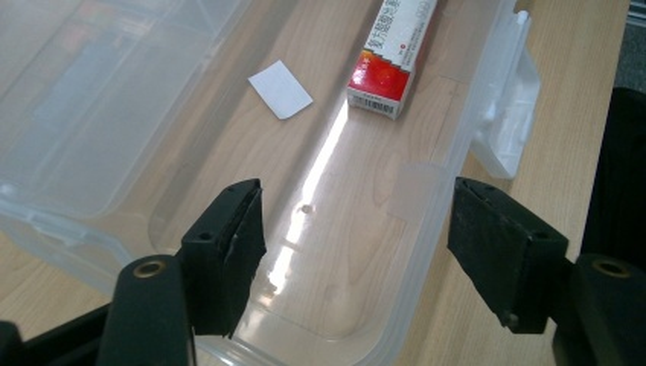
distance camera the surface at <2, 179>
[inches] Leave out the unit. 10.5
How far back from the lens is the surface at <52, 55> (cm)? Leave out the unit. 30.9
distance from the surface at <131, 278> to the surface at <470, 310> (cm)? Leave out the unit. 20.2
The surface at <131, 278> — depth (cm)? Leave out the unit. 6.3
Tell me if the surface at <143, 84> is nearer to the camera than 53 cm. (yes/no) yes
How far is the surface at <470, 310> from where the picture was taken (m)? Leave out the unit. 0.206
